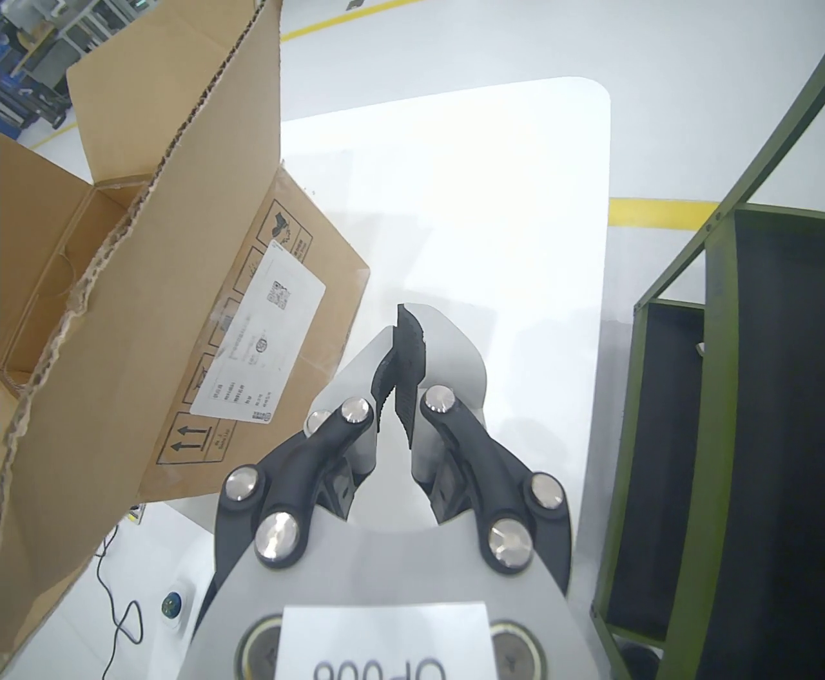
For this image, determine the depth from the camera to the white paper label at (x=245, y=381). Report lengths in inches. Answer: Approximately 8.6 in.
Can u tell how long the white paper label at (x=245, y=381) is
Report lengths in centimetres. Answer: Approximately 12.4 cm.
